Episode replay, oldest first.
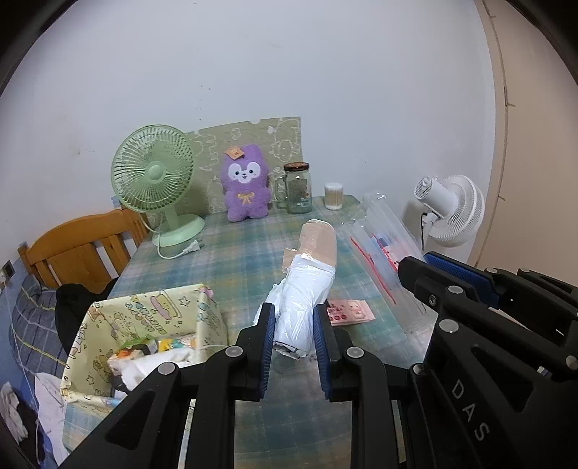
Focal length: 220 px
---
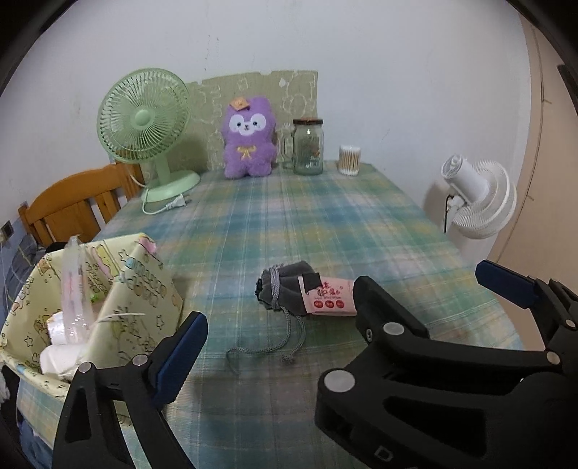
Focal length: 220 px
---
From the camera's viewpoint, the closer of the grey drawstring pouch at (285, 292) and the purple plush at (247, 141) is the grey drawstring pouch.
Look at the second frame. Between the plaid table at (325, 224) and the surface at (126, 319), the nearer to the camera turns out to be the surface at (126, 319).
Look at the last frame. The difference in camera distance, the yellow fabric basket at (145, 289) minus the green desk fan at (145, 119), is -15.9 cm.
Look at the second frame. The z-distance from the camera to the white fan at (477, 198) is 49.3 cm.
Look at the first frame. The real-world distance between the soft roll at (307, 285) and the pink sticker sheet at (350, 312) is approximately 19.2 cm.
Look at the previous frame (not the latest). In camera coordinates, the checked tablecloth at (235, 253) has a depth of 48.6 cm.
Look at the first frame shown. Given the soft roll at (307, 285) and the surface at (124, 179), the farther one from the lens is the surface at (124, 179).
